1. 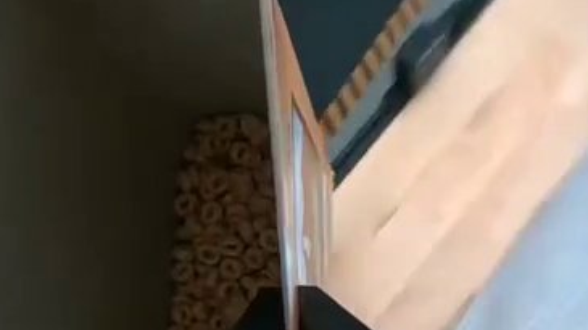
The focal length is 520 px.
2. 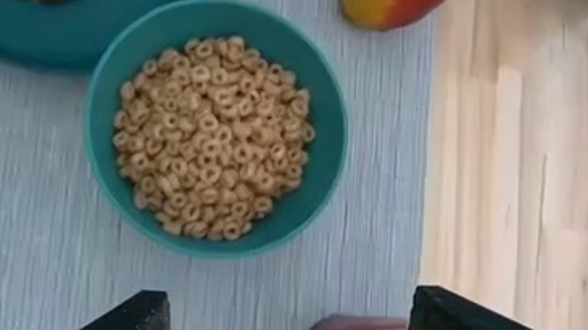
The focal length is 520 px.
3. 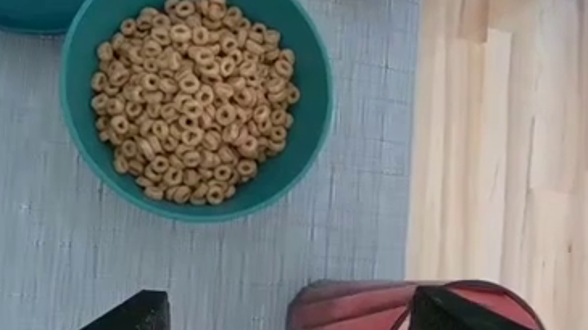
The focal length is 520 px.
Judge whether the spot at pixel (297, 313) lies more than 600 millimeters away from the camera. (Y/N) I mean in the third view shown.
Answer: N.
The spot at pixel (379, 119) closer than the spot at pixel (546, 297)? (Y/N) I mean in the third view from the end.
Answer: N.
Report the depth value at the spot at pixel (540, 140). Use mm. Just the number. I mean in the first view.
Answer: 489
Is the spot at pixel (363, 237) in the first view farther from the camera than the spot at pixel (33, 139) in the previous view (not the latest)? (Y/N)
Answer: Y.
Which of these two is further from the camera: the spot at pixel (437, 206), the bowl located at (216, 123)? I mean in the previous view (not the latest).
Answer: spot at pixel (437, 206)
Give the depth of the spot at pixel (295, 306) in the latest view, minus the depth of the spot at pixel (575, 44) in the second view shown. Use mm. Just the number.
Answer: -135
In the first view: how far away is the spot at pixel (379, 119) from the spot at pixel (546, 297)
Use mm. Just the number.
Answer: 211
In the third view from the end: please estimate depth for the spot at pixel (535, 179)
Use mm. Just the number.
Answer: 475
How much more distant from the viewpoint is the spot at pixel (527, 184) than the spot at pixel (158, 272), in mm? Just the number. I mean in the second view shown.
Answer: 103
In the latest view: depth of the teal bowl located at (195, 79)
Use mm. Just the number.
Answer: 301
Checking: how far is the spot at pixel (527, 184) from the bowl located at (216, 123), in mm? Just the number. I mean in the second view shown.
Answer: 272
